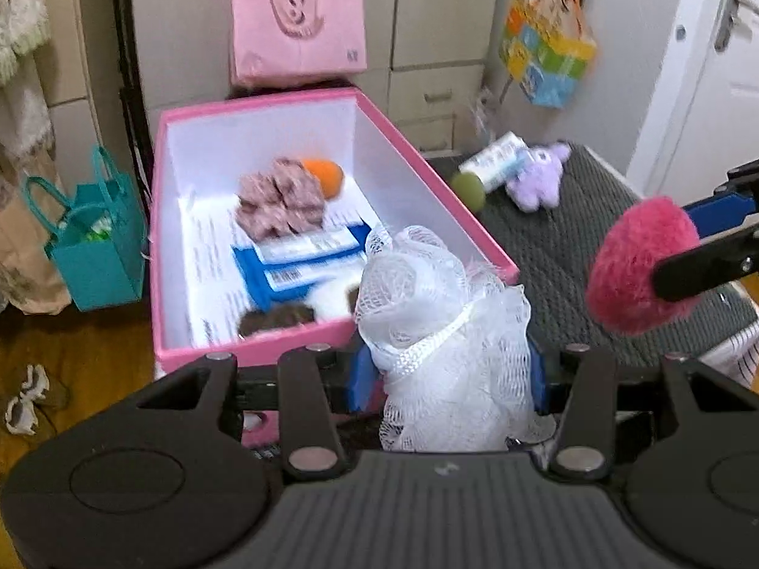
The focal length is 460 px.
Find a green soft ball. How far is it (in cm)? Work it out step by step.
Position in the image: (469, 186)
Opposite edges: (457, 172), (483, 206)
Apparent span = sqrt((483 - 457)^2 + (206 - 172)^2) = 43 px
Real span ≈ 4.5 cm
Distance = focal length * real span / apparent span = 460 * 4.5 / 43 = 48.1 cm
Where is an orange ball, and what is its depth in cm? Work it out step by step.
Position in the image: (334, 178)
Opposite edges: (316, 158), (339, 192)
Apparent span = sqrt((339 - 316)^2 + (192 - 158)^2) = 41 px
Real span ≈ 4.3 cm
Distance = focal length * real span / apparent span = 460 * 4.3 / 41 = 48.2 cm
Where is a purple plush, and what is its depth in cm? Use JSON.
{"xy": [534, 189], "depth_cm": 50.3}
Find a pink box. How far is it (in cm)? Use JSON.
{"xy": [205, 145], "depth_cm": 40.4}
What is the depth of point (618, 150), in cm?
104.5
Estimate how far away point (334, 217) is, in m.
0.457
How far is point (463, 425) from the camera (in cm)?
11.1
